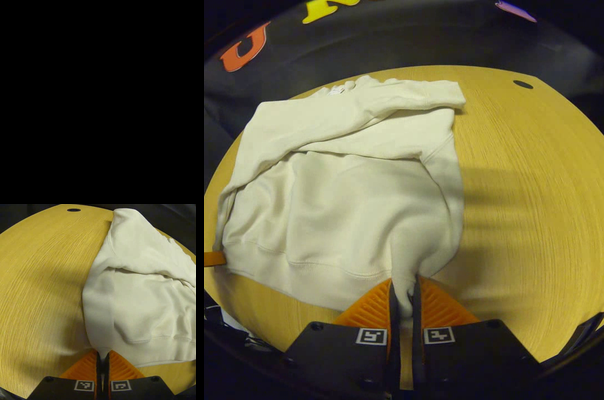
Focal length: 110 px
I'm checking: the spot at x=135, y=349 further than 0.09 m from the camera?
Yes.

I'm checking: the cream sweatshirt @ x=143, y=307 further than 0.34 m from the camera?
No.

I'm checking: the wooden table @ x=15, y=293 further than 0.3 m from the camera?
No.

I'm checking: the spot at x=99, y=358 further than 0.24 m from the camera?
No.

